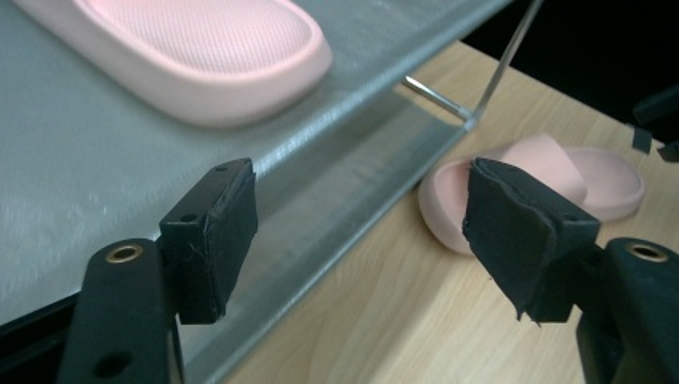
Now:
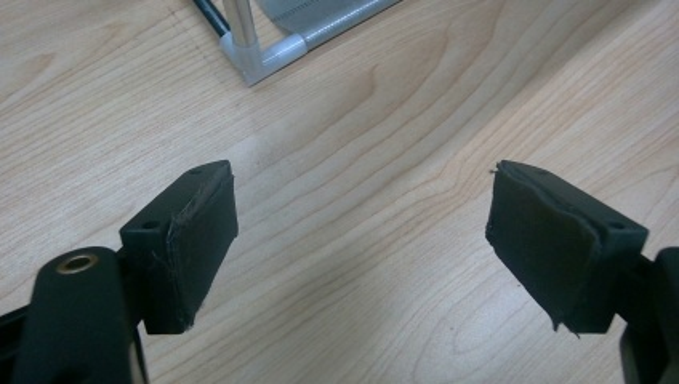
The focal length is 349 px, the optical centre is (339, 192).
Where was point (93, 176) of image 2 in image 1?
out of view
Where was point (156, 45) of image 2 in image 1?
out of view
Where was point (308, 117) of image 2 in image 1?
out of view
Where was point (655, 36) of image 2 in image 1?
[426, 345]
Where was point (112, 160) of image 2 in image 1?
out of view
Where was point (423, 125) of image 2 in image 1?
out of view
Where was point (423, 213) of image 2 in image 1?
out of view
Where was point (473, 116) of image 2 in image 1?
out of view
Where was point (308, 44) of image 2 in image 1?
out of view
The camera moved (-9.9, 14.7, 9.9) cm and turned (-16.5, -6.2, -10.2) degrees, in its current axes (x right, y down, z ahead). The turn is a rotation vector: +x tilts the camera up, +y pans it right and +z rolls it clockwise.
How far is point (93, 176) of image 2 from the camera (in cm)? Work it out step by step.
In image 1: out of view, so can't triangulate
Depth ≈ 15.6 cm
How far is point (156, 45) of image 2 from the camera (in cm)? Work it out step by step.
In image 1: out of view, so can't triangulate
Depth ≈ 17.9 cm
